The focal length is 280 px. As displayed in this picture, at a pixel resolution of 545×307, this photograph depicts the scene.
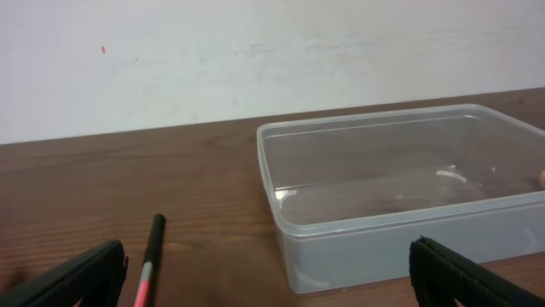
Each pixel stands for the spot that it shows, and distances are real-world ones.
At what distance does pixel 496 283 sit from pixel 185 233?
1.051ft

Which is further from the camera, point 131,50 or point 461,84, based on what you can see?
point 461,84

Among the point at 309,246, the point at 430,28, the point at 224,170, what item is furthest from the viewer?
the point at 430,28

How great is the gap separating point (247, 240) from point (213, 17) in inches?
15.60

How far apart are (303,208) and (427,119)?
203 mm

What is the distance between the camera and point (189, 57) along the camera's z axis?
0.526 meters

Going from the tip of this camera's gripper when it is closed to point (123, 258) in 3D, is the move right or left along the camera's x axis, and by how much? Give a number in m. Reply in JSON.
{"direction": "left", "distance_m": 0.043}

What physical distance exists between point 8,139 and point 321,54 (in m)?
0.662

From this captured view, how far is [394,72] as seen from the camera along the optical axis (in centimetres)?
59.7

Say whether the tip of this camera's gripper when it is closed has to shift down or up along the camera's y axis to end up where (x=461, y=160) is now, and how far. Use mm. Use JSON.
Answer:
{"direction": "up", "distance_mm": 24}

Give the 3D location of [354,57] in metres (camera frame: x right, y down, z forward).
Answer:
(0.165, -0.199, 0.568)

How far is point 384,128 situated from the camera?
14.07 inches

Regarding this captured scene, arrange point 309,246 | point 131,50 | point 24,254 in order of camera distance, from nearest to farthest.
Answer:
1. point 309,246
2. point 24,254
3. point 131,50

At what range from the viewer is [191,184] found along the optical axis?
417 millimetres

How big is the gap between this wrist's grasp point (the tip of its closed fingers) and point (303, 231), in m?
0.113

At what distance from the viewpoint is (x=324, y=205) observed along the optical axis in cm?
36.4

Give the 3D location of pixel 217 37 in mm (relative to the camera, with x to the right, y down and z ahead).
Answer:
(-106, -218, 514)

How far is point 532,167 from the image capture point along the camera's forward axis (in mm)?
306

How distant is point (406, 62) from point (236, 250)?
1.728 feet

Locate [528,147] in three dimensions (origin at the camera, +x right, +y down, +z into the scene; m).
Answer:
(0.286, -0.007, 0.308)

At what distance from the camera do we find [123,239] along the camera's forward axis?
0.328 meters

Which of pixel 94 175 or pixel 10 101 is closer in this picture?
pixel 94 175

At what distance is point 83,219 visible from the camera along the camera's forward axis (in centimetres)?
36.0

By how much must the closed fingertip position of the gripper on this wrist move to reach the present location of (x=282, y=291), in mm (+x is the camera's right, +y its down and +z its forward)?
(8, 97, 168)

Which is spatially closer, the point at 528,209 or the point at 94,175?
the point at 528,209

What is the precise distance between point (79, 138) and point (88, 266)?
0.616 m

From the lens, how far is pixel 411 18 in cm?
54.7
